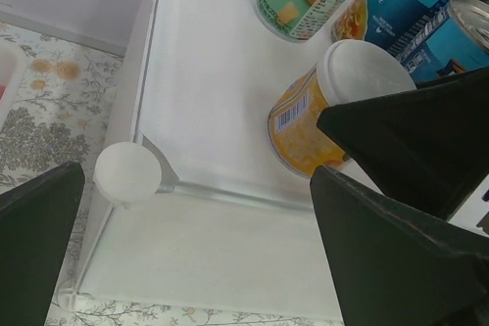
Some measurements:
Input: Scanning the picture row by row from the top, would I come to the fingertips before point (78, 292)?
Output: yes
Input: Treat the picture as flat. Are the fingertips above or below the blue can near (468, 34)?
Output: below
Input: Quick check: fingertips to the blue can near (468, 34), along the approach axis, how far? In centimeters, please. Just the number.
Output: 11
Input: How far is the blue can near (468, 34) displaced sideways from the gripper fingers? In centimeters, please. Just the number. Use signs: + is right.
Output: 17
